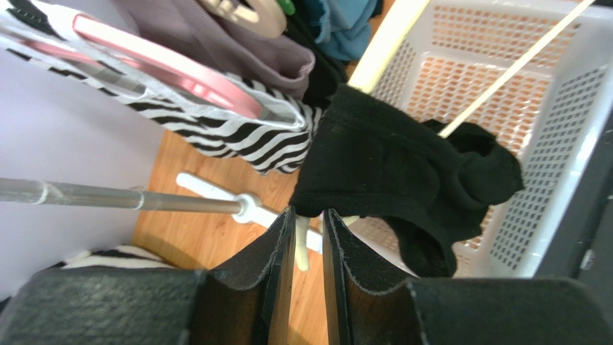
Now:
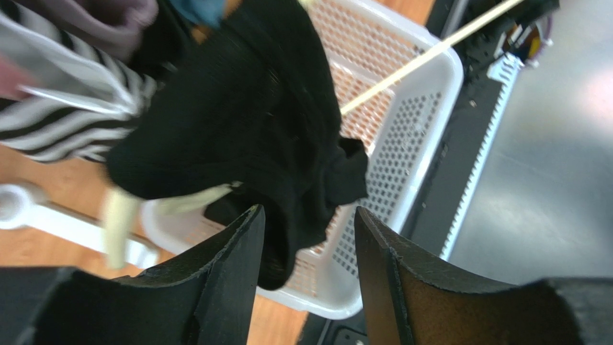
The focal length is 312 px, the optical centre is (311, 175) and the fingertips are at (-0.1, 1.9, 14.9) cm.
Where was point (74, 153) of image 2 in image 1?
[275, 165]
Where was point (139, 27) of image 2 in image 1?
[306, 75]
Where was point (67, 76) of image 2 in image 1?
[271, 112]
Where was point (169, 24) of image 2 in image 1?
[324, 68]
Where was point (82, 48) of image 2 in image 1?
[278, 95]
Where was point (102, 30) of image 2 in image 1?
[287, 82]
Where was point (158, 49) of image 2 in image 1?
[320, 87]
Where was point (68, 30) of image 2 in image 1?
[270, 87]
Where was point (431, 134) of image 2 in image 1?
[596, 109]
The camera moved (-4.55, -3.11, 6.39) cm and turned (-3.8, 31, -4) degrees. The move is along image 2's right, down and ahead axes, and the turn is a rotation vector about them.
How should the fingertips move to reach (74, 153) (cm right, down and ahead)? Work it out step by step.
Same point in image 1: (275, 165)
Lens distortion: small
With the camera's turn undone = (275, 165) rotated by (3.8, -31, 4) degrees = (72, 128)
Shift in y = 128 - 153 = -25 px
Pixels from centre = 128 - 175 = -47 px
Depth = (focal length * move down - pixels from centre * move ahead) / shift = (312 * (-3.11) - (-47) * 6.39) / (-25) = (-970.32 - (-300.33)) / (-25) = -669.99 / (-25) = 26.8 cm
Right of the camera ~ -20.6 cm
Down from the camera ~ -1.9 cm
From the fingertips = (right, down, depth) - fingertips = (-20.6, -1.9, 26.8) - (-0.1, 1.9, 14.9) = (-20.5, -3.8, 11.9) cm
Is that point where the fingertips would close? no
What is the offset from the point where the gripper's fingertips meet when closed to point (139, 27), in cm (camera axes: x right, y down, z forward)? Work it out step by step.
Same point in image 1: (306, 75)
Lens distortion: small, but the shift is too small to rely on once the turn is undone
Depth ~ 20.8 cm
Right of the camera ~ -11.6 cm
Down from the camera ~ -10.0 cm
From the fingertips = (right, down, depth) - fingertips = (-11.6, -10.0, 20.8) - (-0.1, 1.9, 14.9) = (-11.5, -11.9, 5.9) cm
Is that point where the fingertips would close? no
